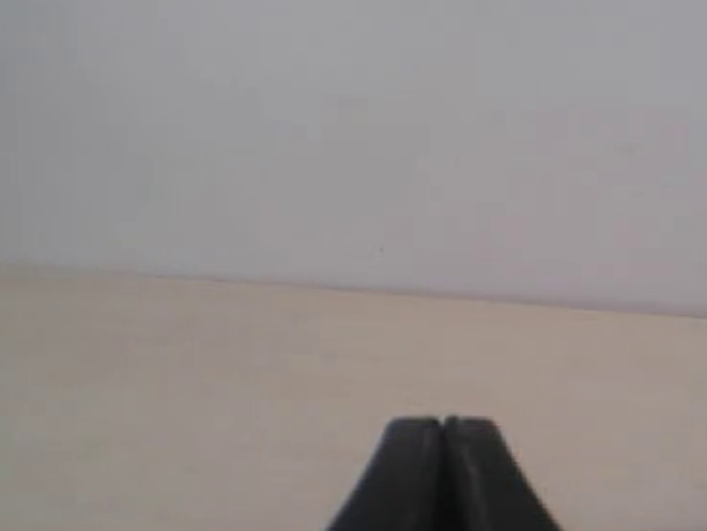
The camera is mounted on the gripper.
Query: I'm trying to tell which is farther from the camera, pixel <322, 315> or pixel <257, 403>. Return JSON.
Result: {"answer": "pixel <322, 315>"}
Query: What is the distance between the camera and pixel <577, 144> in inches? Return JSON.
Result: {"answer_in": 25.7}
Query: distance from pixel <73, 342> to pixel <257, 403> in inches? Return JSON.
Result: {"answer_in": 5.7}
Query: Determine whether pixel <73, 342> or pixel <562, 507> is closer to the camera. Return JSON.
Result: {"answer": "pixel <562, 507>"}
Query: When you look at this picture and think about how far things are from the camera, which would you say is nearer, pixel <56, 359> or pixel <251, 284>? Return JSON.
Result: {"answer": "pixel <56, 359>"}
Query: Tell me the distance between pixel <56, 359> and pixel <577, 144>. Give it in inches. Return JSON.
Result: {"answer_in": 14.8}
Query: In three-dimensional space, how far apart are pixel <562, 507> and pixel <322, 315> in inches? Return JSON.
Result: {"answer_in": 10.0}
